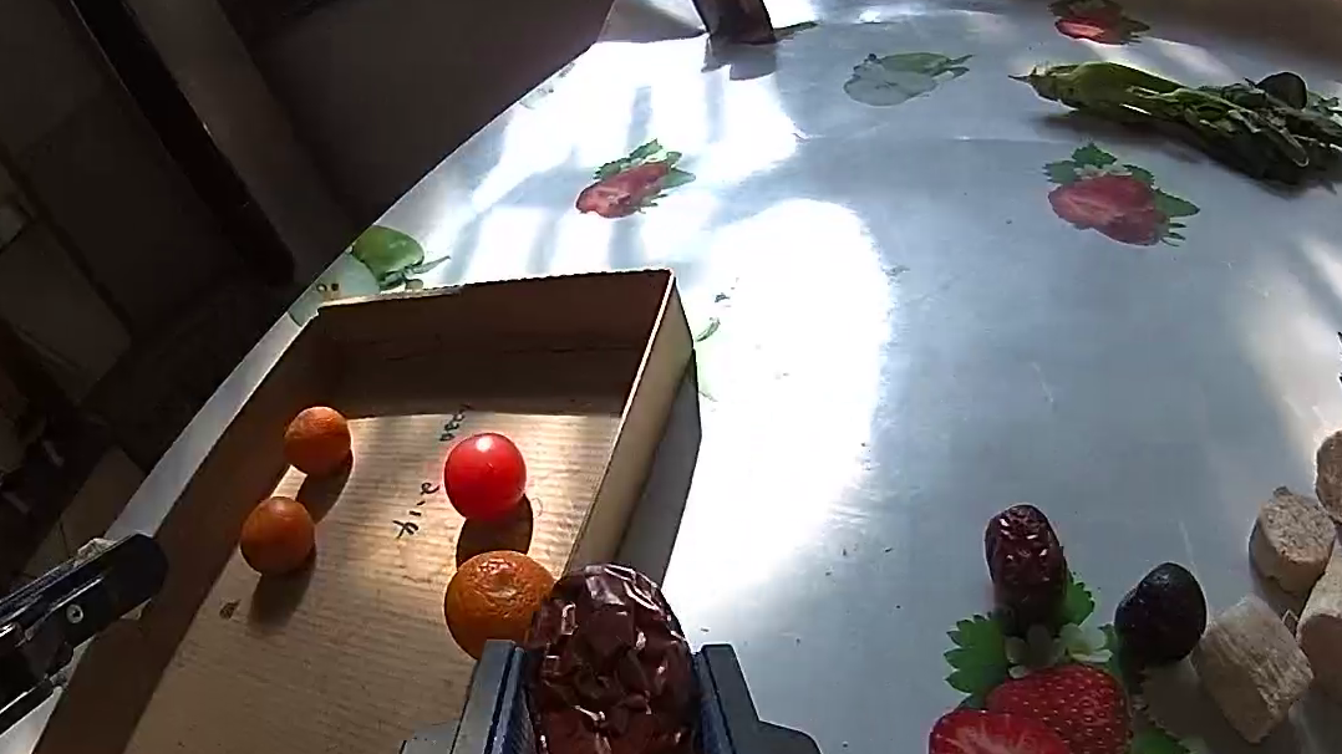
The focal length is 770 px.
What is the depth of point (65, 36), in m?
1.311
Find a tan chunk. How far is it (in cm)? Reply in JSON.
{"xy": [1230, 658], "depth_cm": 13.2}
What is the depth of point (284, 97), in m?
1.835
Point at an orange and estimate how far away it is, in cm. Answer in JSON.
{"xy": [497, 591], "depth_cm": 22.0}
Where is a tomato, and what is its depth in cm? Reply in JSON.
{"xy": [483, 467], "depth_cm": 26.5}
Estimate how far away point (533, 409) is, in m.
0.313
